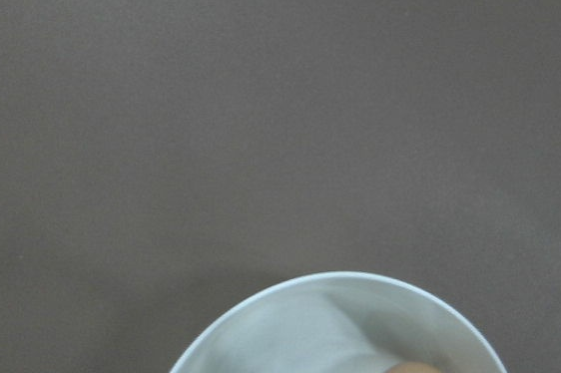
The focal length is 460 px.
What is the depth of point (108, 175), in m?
0.174
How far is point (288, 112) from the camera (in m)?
0.187
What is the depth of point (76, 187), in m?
0.172
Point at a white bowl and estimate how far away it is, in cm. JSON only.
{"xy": [285, 366], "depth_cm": 17.7}
